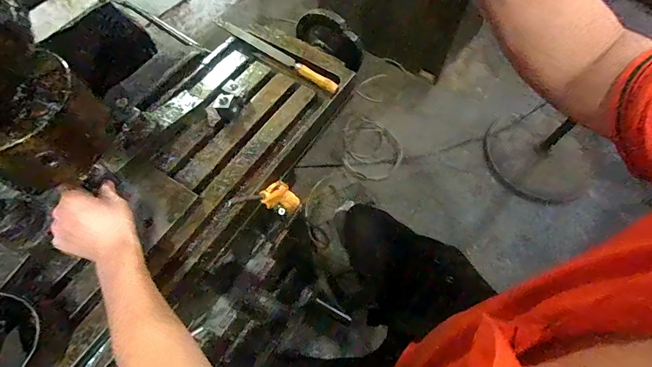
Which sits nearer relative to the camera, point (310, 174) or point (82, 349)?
point (82, 349)

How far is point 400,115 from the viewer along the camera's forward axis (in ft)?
5.42

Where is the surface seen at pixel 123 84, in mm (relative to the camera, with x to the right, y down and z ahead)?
(-313, -153, 535)

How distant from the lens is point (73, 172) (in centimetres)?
42.7

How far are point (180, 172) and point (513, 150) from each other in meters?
1.54

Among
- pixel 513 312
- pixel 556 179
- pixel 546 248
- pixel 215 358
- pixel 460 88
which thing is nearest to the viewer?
pixel 513 312

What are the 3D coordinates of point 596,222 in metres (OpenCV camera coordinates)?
(1.100, 0.158, 1.407)

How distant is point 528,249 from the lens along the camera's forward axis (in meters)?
1.36

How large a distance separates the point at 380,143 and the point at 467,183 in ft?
1.40

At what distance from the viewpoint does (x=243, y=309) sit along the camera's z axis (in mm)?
601

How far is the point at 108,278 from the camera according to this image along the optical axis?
0.35 metres

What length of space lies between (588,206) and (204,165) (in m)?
1.59

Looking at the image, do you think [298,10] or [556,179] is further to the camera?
[298,10]

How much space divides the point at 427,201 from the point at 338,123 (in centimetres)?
52.7

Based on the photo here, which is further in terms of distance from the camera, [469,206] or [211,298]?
[469,206]

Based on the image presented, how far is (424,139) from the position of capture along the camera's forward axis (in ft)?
5.34

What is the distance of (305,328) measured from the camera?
0.62 m

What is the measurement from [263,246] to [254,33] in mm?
394

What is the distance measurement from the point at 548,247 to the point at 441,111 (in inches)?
30.09

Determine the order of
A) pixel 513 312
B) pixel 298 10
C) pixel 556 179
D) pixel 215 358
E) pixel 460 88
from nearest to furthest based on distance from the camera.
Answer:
pixel 513 312 < pixel 215 358 < pixel 556 179 < pixel 460 88 < pixel 298 10

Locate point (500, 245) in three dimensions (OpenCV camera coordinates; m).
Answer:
(0.695, 0.249, 1.378)

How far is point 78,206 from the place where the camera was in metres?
0.39

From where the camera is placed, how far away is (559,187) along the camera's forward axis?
1.50m
